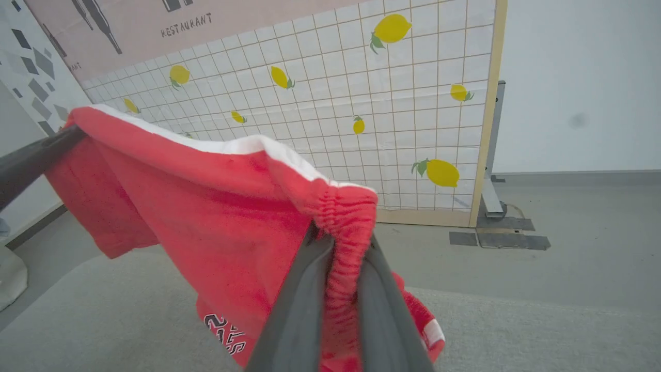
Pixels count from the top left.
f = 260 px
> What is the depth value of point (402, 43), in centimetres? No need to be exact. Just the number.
48
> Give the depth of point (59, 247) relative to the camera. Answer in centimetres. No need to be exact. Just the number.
118
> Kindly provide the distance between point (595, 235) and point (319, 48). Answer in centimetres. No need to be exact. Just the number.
77
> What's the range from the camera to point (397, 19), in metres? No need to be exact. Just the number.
0.46
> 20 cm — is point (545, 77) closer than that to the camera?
nope
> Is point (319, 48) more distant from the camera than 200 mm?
yep
